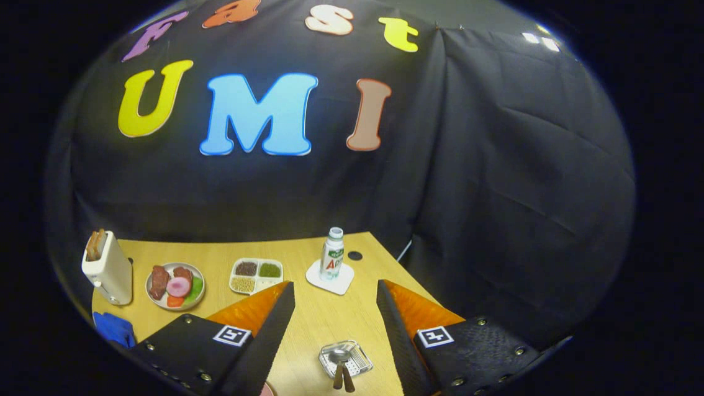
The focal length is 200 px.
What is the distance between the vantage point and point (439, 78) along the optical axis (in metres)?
0.644

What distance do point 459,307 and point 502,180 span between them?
26.26 inches

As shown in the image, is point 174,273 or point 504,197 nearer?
point 174,273

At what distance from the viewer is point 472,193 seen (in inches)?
27.50

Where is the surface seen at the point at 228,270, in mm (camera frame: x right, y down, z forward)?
(-403, 271, 541)

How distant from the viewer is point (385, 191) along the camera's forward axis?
86.3cm

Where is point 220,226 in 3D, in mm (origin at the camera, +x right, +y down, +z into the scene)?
(-481, 118, 631)

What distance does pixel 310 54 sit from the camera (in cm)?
48.5

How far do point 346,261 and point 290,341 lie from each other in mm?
424

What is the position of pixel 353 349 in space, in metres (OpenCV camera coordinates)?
(0.010, 0.395, 0.341)

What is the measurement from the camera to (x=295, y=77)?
501 mm

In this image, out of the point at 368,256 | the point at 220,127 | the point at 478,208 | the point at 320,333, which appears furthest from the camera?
the point at 368,256

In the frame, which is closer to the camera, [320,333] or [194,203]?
[320,333]

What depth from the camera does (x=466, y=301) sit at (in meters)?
0.697

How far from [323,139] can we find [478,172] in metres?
0.585

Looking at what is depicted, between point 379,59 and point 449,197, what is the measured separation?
682 millimetres

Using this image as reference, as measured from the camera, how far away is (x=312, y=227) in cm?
80.5

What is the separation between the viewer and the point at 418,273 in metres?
0.943

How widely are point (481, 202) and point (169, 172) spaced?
1.113 metres

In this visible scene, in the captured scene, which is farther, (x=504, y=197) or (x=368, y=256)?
(x=368, y=256)

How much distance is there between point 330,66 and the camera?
0.528 metres

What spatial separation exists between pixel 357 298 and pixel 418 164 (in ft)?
2.050

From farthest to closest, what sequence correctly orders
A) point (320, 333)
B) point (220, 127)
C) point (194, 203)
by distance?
point (194, 203), point (220, 127), point (320, 333)
